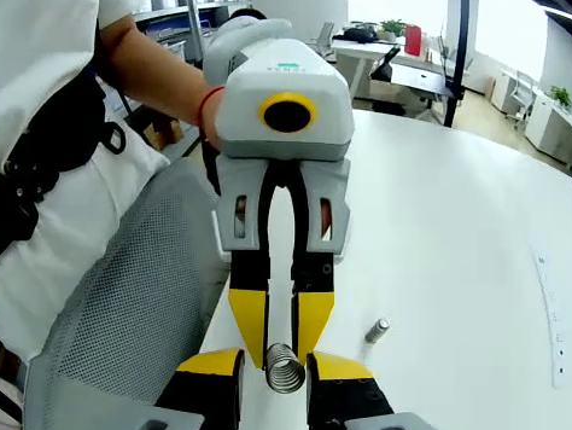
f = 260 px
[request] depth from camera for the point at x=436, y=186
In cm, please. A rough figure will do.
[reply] 47 cm.
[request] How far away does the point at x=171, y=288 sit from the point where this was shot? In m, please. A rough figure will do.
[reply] 0.30 m.
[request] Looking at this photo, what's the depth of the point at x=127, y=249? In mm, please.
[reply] 255 mm.
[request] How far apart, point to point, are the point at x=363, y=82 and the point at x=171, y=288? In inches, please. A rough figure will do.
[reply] 98 in.
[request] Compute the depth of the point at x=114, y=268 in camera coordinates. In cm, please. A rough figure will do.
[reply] 24 cm.
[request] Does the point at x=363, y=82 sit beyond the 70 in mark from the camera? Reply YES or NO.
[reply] YES.
